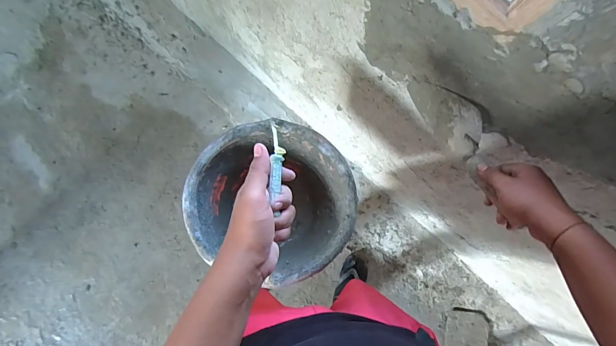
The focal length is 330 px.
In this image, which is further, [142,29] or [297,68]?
[142,29]

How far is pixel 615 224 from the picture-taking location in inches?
20.46

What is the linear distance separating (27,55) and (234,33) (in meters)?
0.852

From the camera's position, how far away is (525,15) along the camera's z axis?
36.3 cm

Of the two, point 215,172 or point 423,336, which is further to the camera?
point 215,172

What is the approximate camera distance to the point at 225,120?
133.7 centimetres

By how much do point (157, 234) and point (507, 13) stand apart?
1.259 metres

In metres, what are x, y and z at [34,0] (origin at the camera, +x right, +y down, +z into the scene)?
(-1.073, -0.675, 1.290)

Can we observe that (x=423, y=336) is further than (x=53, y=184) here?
No

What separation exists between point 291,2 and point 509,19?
442 mm

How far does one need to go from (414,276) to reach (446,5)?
3.722ft

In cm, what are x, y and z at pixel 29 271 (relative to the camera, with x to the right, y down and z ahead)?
(-100.8, 35.5, 119.1)

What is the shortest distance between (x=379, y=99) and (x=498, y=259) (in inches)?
25.73

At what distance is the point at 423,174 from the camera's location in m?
0.897

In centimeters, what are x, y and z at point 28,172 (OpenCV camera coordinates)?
(-103.9, -0.3, 122.3)

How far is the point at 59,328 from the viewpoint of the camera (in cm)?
116.6

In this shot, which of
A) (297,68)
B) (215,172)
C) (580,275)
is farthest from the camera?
(297,68)

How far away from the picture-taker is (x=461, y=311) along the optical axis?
51.76 inches

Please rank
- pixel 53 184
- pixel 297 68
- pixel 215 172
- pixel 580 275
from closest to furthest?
pixel 580 275 → pixel 215 172 → pixel 297 68 → pixel 53 184

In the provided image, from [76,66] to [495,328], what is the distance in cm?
194.4

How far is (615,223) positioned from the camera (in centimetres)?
51.8

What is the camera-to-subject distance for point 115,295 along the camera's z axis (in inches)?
47.72

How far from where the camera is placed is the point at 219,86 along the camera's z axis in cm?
132.9
